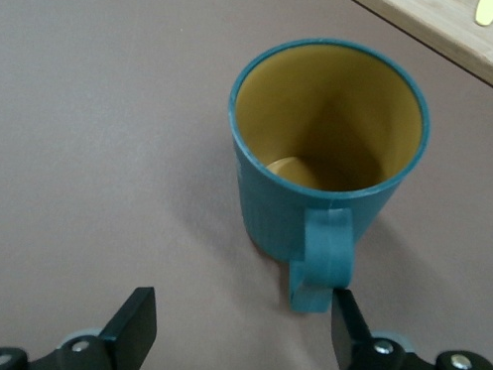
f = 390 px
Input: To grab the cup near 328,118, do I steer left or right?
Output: Right
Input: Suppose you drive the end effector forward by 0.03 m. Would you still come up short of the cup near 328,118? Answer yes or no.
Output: Yes
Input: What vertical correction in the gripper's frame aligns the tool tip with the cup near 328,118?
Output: 0.087 m up
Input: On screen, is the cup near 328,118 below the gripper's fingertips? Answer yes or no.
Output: No
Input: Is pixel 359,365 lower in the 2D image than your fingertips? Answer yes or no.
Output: Yes
